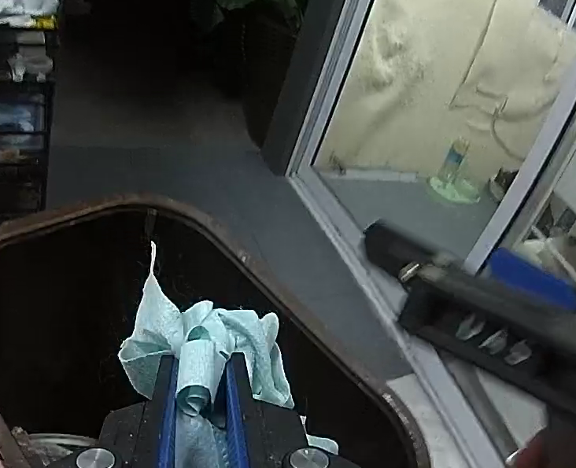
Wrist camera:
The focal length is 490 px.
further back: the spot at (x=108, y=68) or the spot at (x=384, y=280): spot at (x=108, y=68)
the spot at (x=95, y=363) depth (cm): 42
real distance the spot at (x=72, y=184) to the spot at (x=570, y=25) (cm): 234
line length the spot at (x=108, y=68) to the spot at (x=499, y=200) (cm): 206
